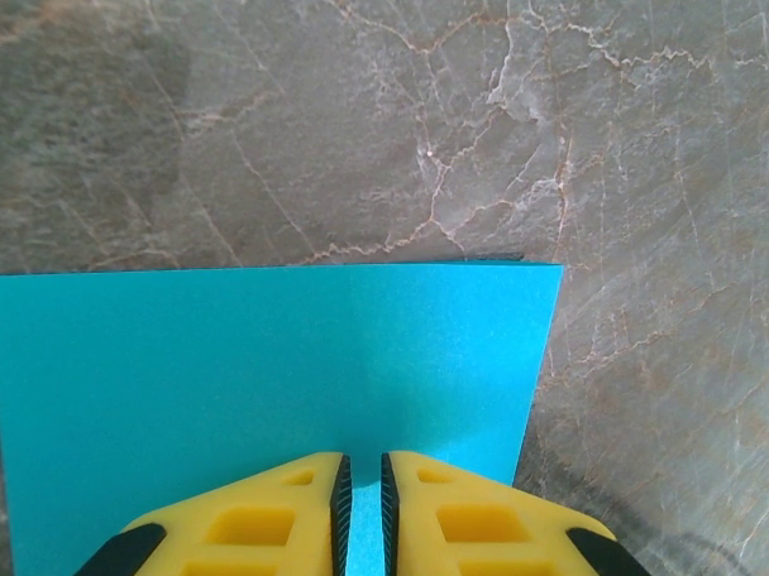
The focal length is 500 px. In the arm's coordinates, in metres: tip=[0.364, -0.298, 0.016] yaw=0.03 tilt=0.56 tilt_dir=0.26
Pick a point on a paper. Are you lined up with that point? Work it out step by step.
Paper: pixel (154, 388)
Where the gripper would land: (364, 473)
Error right in the picture ≈ -0.033 m
Error up in the picture ≈ 0.028 m
Picture right, in the arm's axes = (cos(yaw), sin(yaw)) = (cos(0.03), sin(0.03)) = (1.000, 0.030)
Picture up, in the arm's axes = (-sin(yaw), cos(yaw)) = (-0.030, 1.000)
Move = error right × picture right + error up × picture up = -0.033 × (1.000, 0.030) + 0.028 × (-0.030, 1.000) = (-0.034, 0.027) m
Target = tip + move = (0.364, -0.298) + (-0.034, 0.027) = (0.330, -0.271) m
Distance to move = √((-0.034)² + 0.027²) = 0.043 m
Lined up (within 0.02 m)? 0.043 ≥ 0.02, so no
